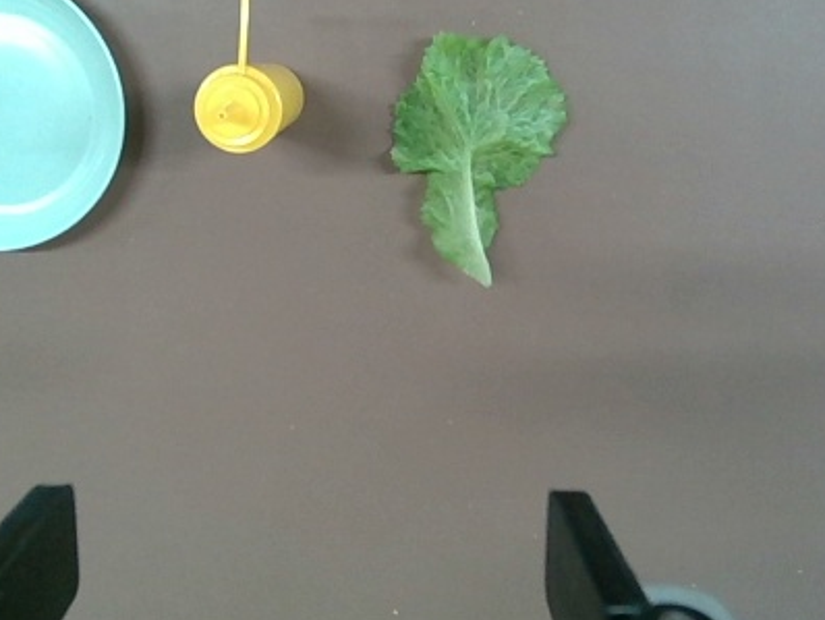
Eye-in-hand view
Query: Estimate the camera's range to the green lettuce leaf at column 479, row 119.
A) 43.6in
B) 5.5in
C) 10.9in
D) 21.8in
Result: D
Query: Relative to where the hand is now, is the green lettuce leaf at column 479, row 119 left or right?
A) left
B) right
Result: B
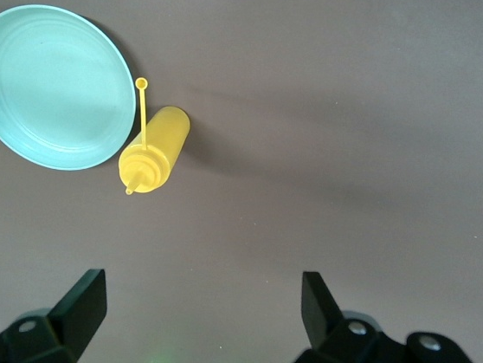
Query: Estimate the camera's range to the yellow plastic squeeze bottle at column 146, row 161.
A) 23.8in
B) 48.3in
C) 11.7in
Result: C
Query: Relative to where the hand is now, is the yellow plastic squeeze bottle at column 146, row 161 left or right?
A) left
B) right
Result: A
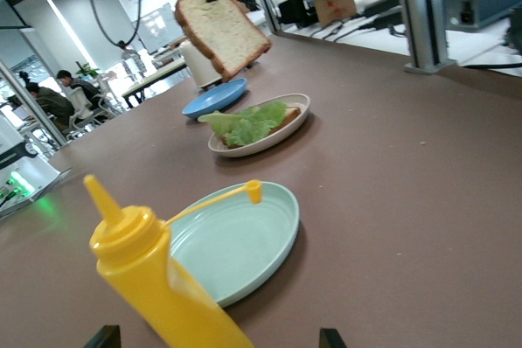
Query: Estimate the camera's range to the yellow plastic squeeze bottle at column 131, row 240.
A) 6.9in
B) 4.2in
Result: A
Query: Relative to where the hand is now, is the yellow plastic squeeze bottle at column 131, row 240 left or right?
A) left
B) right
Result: A
